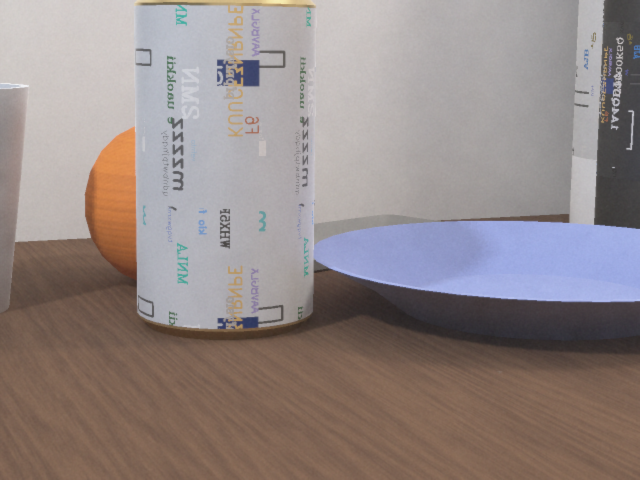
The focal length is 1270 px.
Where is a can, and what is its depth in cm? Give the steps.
Position in the image: (225, 166)
Edge pixels: (136, 170), (314, 170)
Size in pixels = 314 − 136 = 178 px
Actual size ≈ 6.4 cm
Distance = focal length × actual size ÷ size in pixels = 1270 × 6.4 ÷ 178 = 45.7 cm
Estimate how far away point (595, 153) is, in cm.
70.9
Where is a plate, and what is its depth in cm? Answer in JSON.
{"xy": [500, 272], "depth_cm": 56.3}
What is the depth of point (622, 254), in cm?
56.2
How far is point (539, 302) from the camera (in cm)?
42.2
